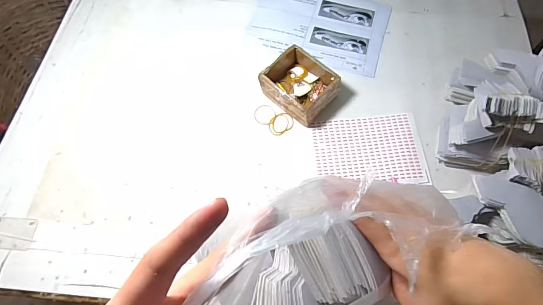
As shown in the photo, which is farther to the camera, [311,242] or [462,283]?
[311,242]

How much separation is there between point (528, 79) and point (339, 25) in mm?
383

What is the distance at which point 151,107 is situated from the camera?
0.705 metres

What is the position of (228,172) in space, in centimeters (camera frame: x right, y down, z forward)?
(-7.8, 3.6, 63.9)

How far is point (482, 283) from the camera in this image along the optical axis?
0.896 ft

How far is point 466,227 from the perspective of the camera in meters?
0.306

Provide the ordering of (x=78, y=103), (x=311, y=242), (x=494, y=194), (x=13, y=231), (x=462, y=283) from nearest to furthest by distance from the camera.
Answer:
1. (x=462, y=283)
2. (x=311, y=242)
3. (x=494, y=194)
4. (x=13, y=231)
5. (x=78, y=103)

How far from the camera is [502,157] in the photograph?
1.799 ft

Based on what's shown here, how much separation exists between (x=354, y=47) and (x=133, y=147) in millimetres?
494

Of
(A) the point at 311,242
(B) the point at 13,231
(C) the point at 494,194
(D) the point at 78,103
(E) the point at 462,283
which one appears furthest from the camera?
(D) the point at 78,103

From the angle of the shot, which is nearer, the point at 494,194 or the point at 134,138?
the point at 494,194

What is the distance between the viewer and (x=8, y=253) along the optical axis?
59.5 cm

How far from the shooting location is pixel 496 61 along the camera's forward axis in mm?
612

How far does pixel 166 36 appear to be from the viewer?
0.775 meters

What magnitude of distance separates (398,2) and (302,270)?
69.4 cm

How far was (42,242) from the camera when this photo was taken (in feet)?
1.953

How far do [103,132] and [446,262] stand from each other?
626mm

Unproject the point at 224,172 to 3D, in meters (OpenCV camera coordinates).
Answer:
(-0.085, 0.036, 0.639)

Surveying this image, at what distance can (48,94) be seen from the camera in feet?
2.358

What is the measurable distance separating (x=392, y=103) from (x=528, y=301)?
47.6cm

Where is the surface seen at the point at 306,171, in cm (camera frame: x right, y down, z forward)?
(6.3, 3.3, 62.7)

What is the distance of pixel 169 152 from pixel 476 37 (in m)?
0.699

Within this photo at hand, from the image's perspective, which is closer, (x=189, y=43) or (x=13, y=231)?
(x=13, y=231)
